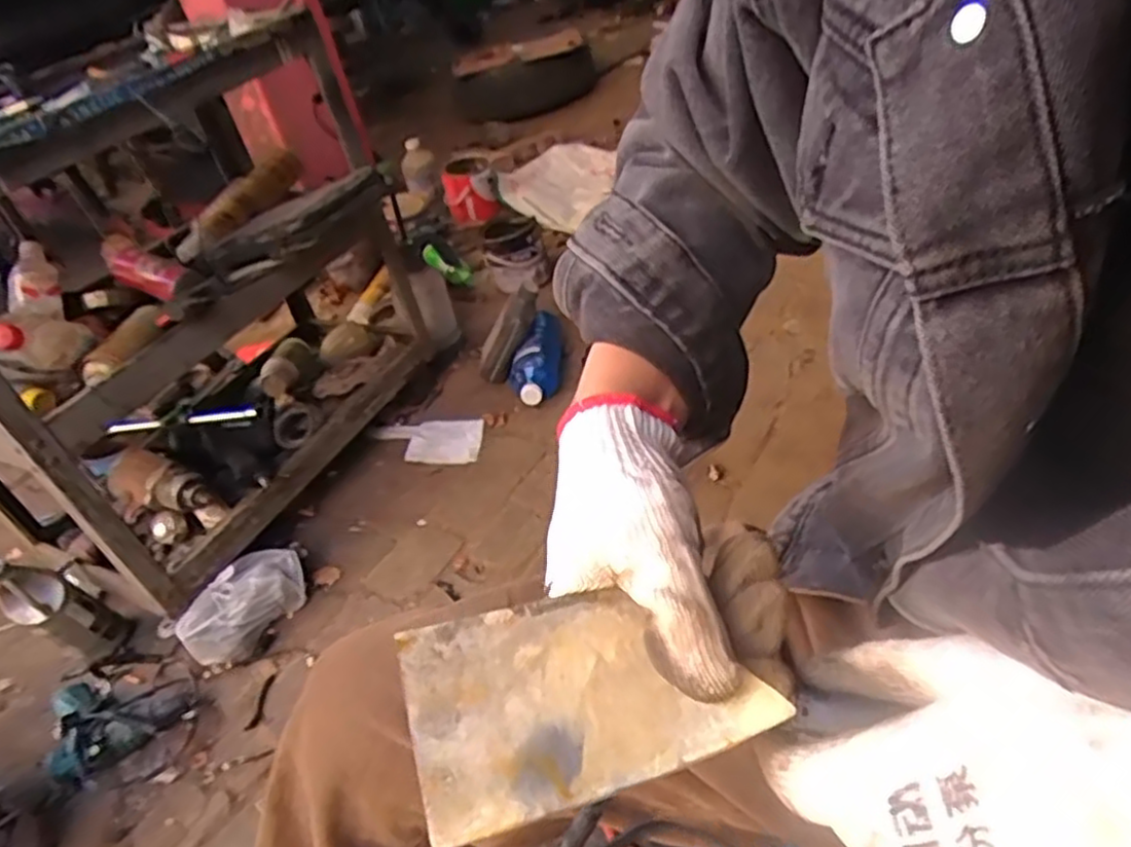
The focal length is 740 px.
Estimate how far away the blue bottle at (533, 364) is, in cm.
147.4
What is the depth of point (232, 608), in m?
1.077
